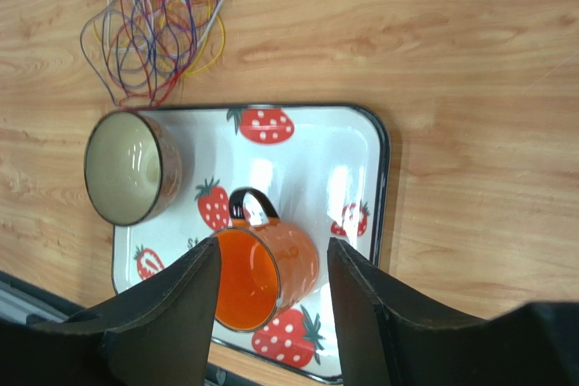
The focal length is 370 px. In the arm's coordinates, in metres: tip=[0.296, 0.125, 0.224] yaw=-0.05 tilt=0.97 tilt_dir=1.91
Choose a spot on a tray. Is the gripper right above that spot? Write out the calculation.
Tray: pixel (315, 164)
Spot straight below the gripper: (383, 218)
Offset right in the picture ≈ -0.068 m
Offset up in the picture ≈ 0.050 m
Picture right, in the arm's axes = (cos(yaw), sin(yaw)) = (cos(-0.05), sin(-0.05)) = (0.999, -0.050)
Picture up, in the arm's axes = (-sin(yaw), cos(yaw)) = (0.050, 0.999)
Move = offset right × picture right + offset up × picture up = -0.068 × (0.999, -0.050) + 0.050 × (0.050, 0.999) = (-0.065, 0.053) m
New position = tip + move = (0.296, 0.125) + (-0.065, 0.053) = (0.231, 0.178) m
Distance to move = √((-0.065)² + 0.053²) = 0.084 m
Lined up (within 0.02 m)? 0.084 ≥ 0.02, so no
